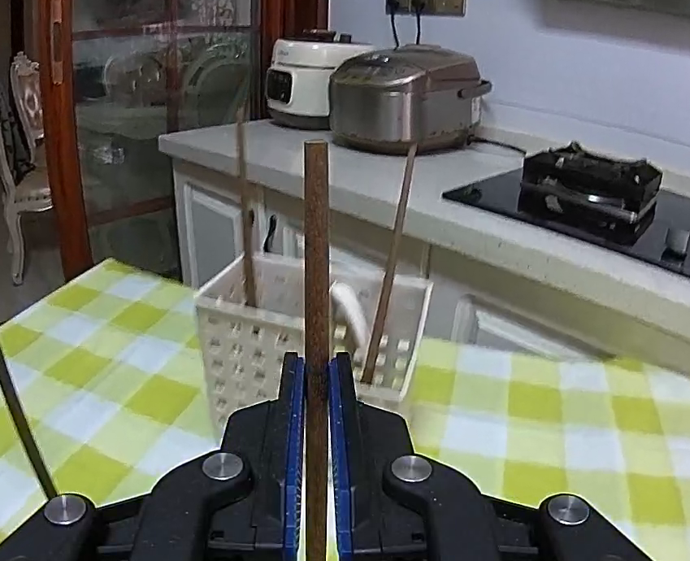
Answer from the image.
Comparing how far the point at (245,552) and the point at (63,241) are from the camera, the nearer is the point at (245,552).
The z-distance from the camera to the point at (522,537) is 7.4 centimetres.
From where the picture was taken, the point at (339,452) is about 8.9 centimetres away.
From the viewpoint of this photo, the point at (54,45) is 95.8 centimetres away.
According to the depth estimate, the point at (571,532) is 6.6 centimetres from the camera.
